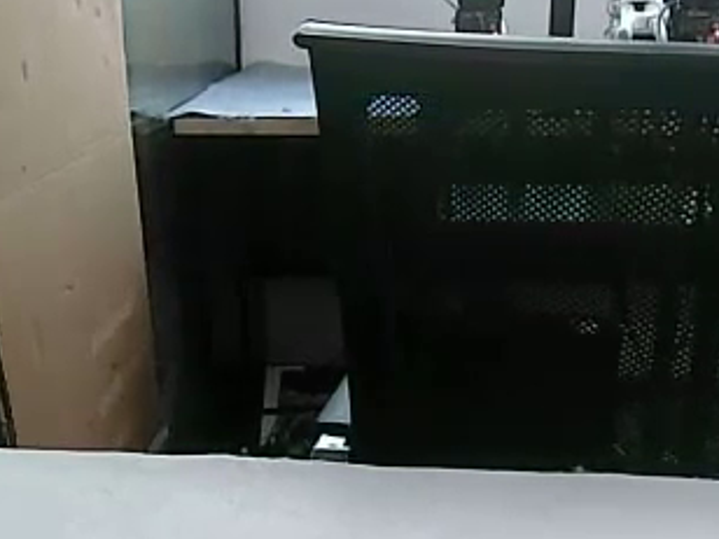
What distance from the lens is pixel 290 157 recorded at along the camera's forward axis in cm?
158.8

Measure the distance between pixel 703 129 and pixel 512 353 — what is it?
180mm

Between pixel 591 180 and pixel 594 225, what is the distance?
0.029 m

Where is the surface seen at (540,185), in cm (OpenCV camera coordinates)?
(11.0, -5.0, 65.6)

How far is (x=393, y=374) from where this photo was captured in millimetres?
708

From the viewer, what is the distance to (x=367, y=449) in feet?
2.411

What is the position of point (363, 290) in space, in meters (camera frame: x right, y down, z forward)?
(0.002, 0.014, 0.687)

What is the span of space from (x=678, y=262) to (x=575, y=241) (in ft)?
0.214

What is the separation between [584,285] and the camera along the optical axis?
68.2 cm

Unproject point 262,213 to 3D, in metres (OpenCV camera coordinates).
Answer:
(-0.149, -0.086, 1.624)

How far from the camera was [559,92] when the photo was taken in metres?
0.629

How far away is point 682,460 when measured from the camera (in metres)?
0.719

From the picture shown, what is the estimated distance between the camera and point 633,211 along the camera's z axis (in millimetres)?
662

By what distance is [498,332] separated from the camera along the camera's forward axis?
0.695m

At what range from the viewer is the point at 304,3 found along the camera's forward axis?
6.222 feet
